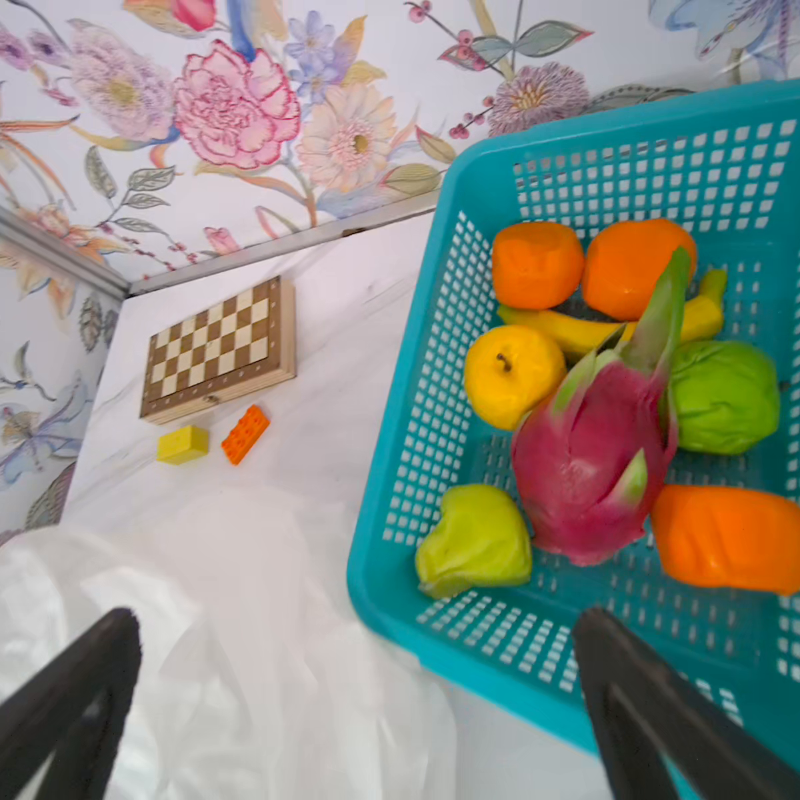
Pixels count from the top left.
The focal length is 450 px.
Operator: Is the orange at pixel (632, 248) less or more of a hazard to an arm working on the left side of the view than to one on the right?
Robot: Less.
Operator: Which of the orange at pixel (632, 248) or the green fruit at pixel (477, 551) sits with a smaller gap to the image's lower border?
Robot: The green fruit.
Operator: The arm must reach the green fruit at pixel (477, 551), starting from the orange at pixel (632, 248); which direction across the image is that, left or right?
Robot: Left.
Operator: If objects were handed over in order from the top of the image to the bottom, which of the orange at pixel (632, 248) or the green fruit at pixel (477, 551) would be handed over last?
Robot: The green fruit.
